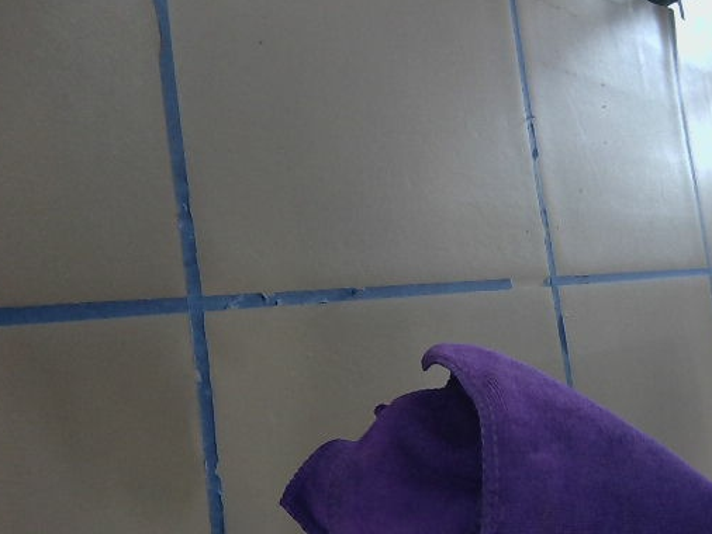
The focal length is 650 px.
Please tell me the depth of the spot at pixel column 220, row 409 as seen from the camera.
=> The spot at pixel column 220, row 409 sits about 40.7 cm away.
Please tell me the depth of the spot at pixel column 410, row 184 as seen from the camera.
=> The spot at pixel column 410, row 184 sits about 55.4 cm away.
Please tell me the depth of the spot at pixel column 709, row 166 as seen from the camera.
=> The spot at pixel column 709, row 166 sits about 99.9 cm away.
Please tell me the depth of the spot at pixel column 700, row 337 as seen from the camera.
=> The spot at pixel column 700, row 337 sits about 86.9 cm away.
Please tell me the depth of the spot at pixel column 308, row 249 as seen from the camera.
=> The spot at pixel column 308, row 249 sits about 47.4 cm away.
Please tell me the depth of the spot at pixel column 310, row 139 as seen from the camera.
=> The spot at pixel column 310, row 139 sits about 49.3 cm away.
